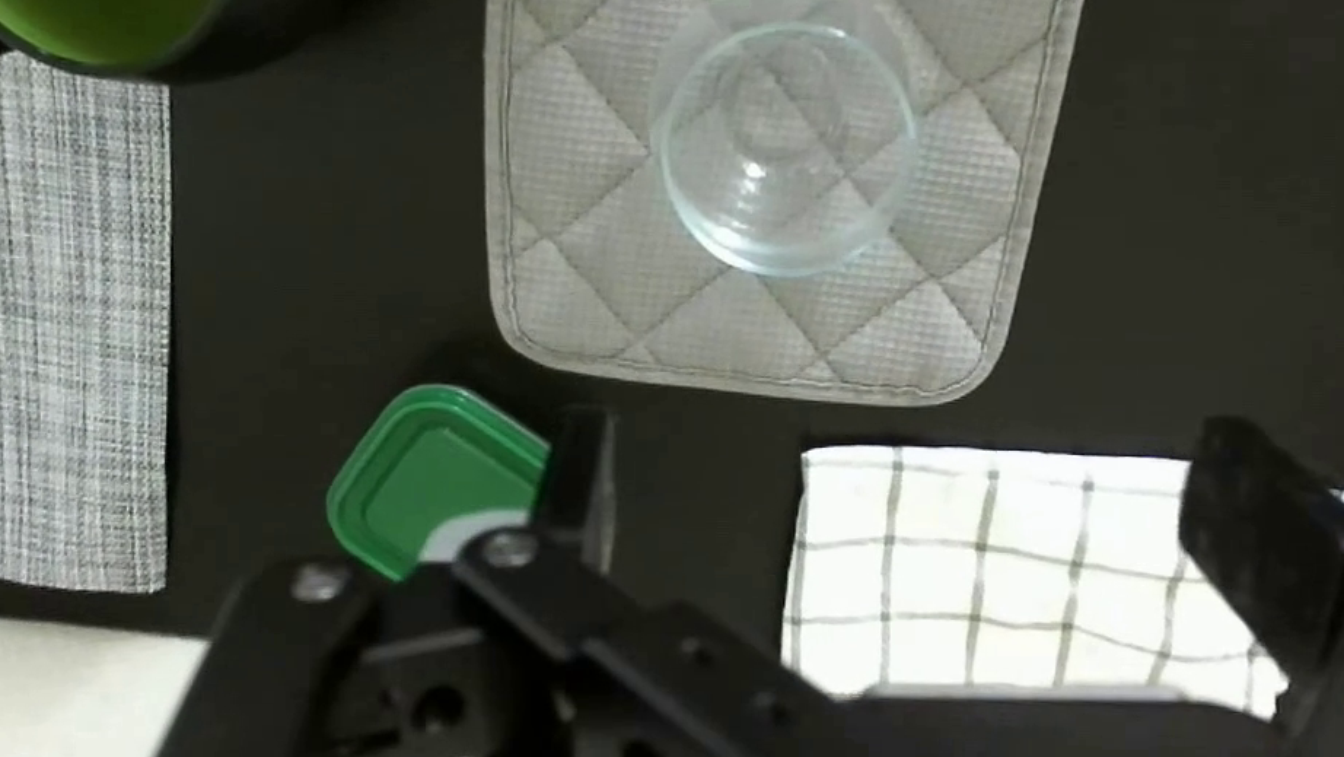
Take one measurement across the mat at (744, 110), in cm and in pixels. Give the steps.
True size ≈ 21.2 cm
Edges: (485, 84), (1051, 141)
Size in the image = √((1051 − 485)² + (141 − 84)²) = 569 px
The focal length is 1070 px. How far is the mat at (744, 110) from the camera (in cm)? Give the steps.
Distance = focal length × true size / size in the image = 1070 × 21.2 / 569 = 39.9 cm
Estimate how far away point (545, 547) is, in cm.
11.6
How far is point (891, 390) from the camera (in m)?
0.442
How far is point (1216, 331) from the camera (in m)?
0.427
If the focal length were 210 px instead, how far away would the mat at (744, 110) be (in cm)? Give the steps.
Distance = focal length × true size / size in the image = 210 × 21.2 / 569 = 7.8 cm
